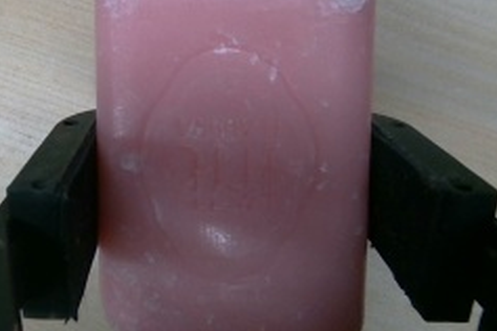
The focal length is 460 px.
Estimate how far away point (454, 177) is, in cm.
7.0
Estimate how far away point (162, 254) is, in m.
0.08
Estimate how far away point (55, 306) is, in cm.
7.4
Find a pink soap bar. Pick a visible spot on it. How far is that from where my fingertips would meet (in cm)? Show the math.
Where the fingertips would meet: pixel (224, 141), depth ≈ 11.2 cm
Pink soap bar: pixel (233, 151), depth ≈ 8.0 cm
Ahead = object depth - fingertip depth = 8.0 - 11.2 = -3.2 cm
Right of the fingertips ≈ -0.1 cm
Down from the fingertips ≈ 0.0 cm
Straight-line distance = sqrt(ahead^2 + right^2 + down^2) = sqrt((-3.2)^2 + (-0.1)^2 + 0.0^2) = 3.2 cm
